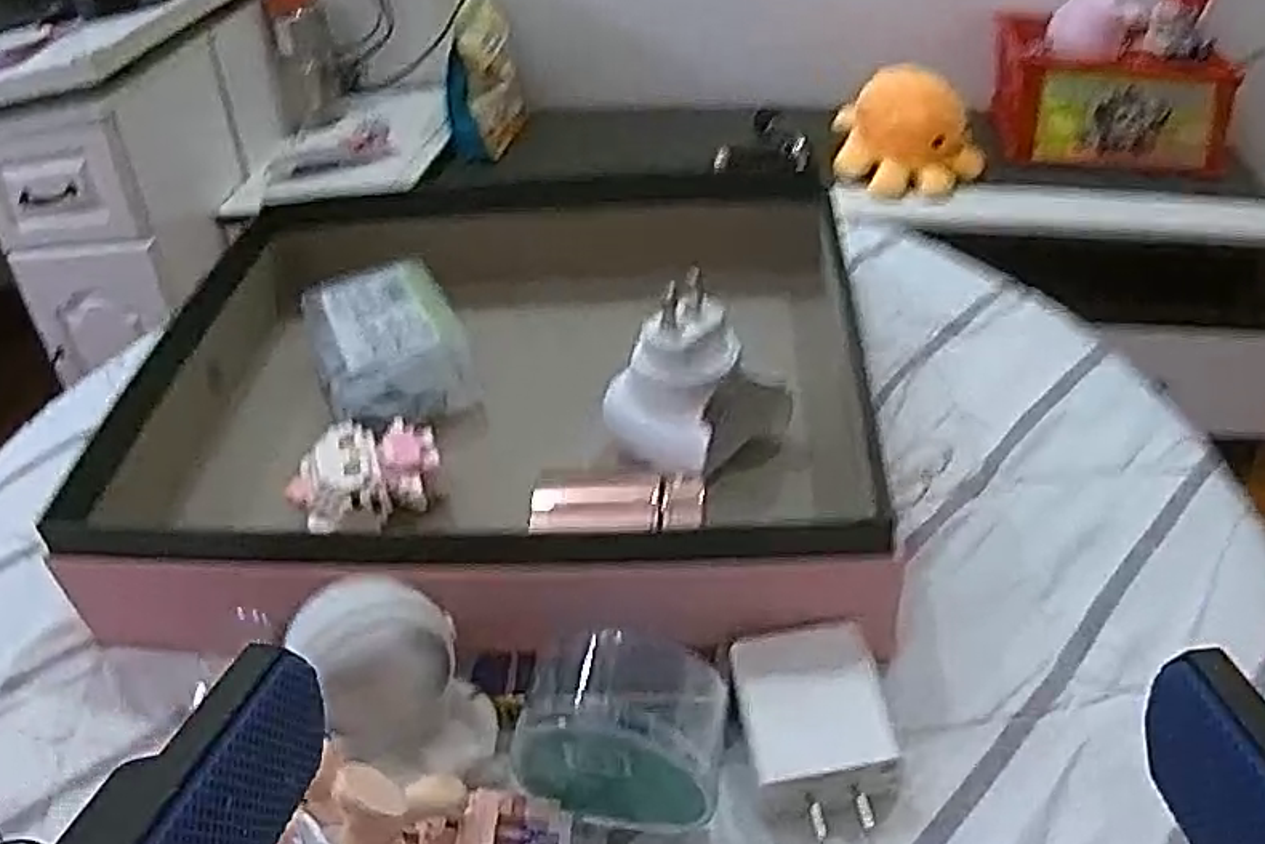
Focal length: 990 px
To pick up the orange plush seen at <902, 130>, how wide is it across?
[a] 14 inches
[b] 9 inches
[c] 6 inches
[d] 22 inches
[c] 6 inches

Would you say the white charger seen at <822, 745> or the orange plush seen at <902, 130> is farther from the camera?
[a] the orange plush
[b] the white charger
[a] the orange plush

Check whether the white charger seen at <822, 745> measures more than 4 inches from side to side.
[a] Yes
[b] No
[b] No

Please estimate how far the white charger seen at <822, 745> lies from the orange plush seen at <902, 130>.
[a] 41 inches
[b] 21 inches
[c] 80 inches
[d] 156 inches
[a] 41 inches

